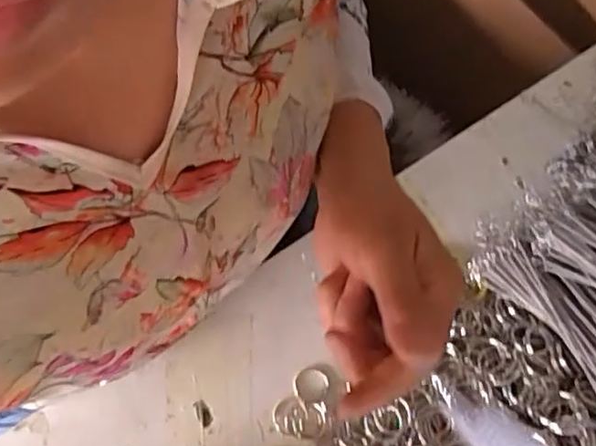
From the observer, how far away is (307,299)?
17.68 inches

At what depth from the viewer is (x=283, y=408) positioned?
432 mm

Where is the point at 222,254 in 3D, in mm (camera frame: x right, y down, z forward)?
(-39, 16, 312)

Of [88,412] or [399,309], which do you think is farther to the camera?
[88,412]

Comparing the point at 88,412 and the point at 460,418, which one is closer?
the point at 460,418

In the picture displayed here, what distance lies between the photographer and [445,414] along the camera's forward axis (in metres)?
0.406

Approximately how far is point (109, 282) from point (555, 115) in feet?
1.235

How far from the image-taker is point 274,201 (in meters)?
0.322

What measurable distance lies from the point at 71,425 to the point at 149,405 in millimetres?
57

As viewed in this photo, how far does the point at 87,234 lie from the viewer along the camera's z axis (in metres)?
0.243

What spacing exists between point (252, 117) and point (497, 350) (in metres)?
0.252

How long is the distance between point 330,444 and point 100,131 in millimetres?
292

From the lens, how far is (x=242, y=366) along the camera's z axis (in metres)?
0.440

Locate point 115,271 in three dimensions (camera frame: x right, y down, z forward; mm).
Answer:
(-81, 21, 265)

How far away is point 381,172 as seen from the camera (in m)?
0.320

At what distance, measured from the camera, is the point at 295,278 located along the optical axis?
451 mm

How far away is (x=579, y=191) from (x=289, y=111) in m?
0.230

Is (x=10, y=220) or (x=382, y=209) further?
(x=382, y=209)

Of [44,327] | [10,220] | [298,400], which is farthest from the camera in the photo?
[298,400]

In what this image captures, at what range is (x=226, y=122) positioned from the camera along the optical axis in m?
0.264

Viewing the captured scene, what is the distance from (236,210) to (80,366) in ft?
0.345

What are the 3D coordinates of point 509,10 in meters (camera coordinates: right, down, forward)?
(0.286, -0.288, 0.825)

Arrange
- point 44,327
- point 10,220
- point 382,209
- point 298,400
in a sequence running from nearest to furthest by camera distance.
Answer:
1. point 10,220
2. point 44,327
3. point 382,209
4. point 298,400
